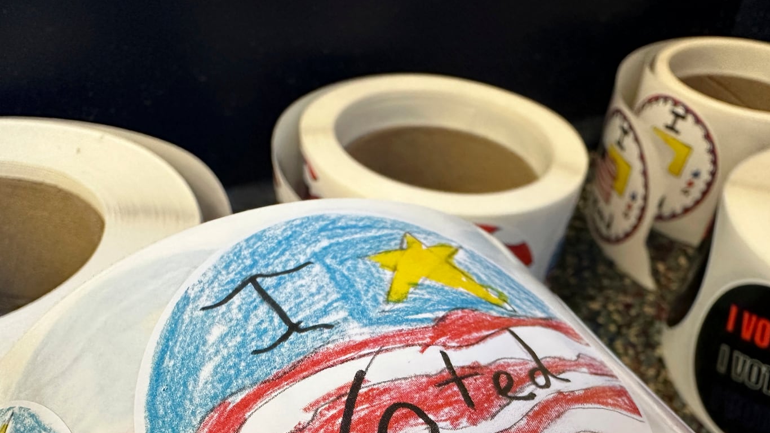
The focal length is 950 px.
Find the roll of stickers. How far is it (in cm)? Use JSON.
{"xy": [437, 156], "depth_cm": 38.2}
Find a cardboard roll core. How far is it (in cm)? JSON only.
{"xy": [442, 159], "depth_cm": 38.2}
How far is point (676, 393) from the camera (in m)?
0.347
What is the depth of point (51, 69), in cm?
31.8
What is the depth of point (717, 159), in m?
0.377
